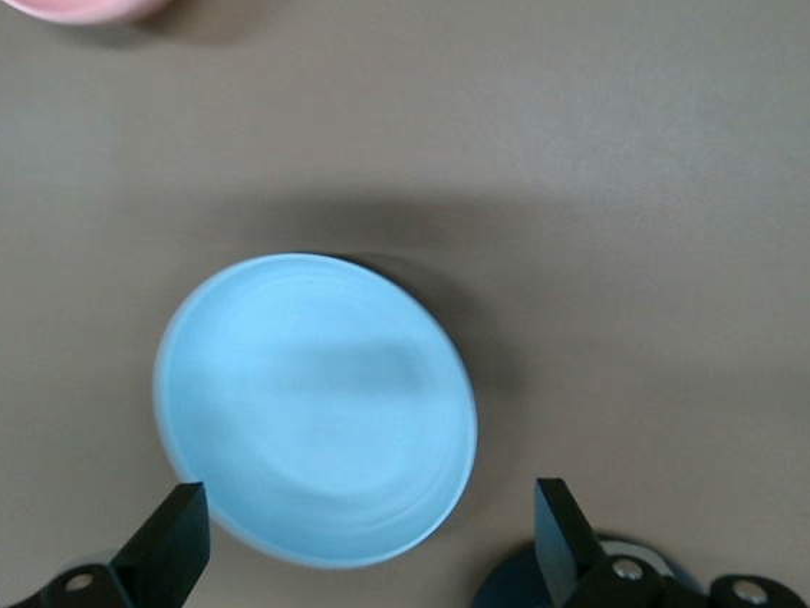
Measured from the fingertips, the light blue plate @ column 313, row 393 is 19 cm away.
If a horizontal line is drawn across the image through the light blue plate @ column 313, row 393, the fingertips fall below it.
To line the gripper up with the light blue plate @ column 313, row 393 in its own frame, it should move 5 cm left and 3 cm down.
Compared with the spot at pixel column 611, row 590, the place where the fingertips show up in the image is higher.
